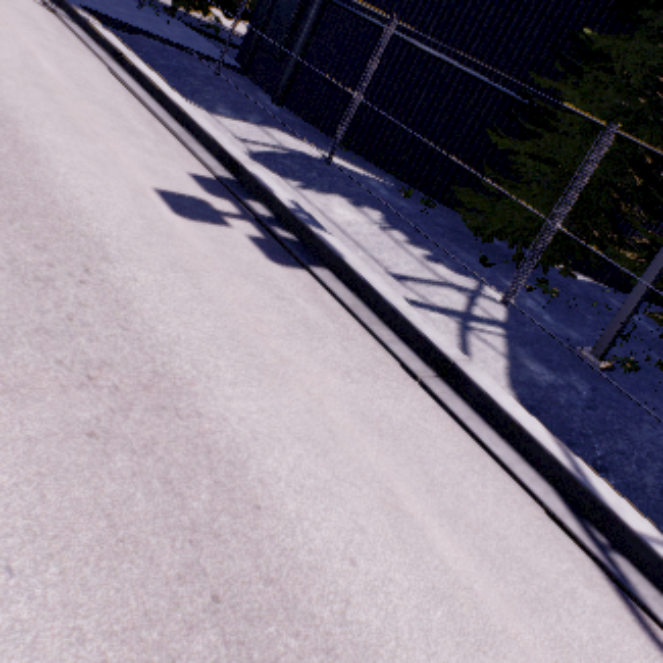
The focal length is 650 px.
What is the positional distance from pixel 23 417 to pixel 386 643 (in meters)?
2.45

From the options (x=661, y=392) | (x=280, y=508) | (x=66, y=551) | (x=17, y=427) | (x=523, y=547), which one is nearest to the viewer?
(x=66, y=551)

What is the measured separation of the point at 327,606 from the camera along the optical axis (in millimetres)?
3753

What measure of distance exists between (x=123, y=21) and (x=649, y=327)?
48.3ft

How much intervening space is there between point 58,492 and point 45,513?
157 millimetres

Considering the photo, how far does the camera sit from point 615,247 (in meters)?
12.8

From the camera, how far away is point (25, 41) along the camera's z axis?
11.4 m

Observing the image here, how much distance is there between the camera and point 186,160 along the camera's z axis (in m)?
9.72

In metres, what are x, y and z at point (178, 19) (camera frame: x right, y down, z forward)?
(-5.08, -10.53, 21.76)

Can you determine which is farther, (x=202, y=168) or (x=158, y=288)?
(x=202, y=168)

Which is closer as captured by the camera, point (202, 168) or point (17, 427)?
point (17, 427)

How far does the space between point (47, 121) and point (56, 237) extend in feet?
10.9

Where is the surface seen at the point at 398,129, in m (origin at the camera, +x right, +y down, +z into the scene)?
(1.66, -4.91, 15.43)

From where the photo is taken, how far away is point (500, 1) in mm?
13830

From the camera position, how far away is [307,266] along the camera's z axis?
8038 millimetres

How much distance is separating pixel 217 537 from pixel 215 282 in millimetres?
3293

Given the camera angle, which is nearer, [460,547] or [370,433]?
[460,547]

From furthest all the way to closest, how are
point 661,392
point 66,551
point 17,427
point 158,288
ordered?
1. point 661,392
2. point 158,288
3. point 17,427
4. point 66,551

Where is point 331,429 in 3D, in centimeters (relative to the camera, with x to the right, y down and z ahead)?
(2, 77, 529)

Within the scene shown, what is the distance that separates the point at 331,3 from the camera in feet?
53.0

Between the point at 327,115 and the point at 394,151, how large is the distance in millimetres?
2164

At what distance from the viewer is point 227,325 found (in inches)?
236

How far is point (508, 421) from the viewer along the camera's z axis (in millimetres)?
6366
